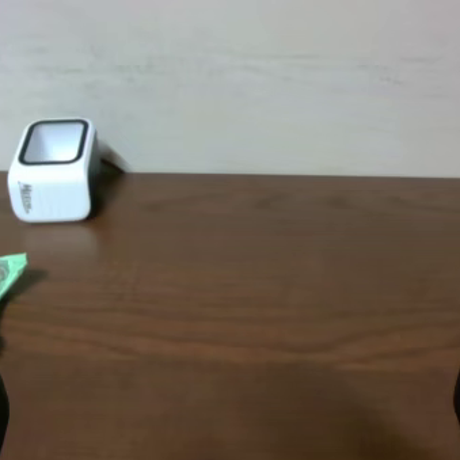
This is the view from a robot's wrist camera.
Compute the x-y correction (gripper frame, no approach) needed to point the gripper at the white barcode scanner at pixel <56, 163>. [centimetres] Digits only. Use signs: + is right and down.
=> (-18.4, 5.0)
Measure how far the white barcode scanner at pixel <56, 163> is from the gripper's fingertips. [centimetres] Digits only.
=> 44.2
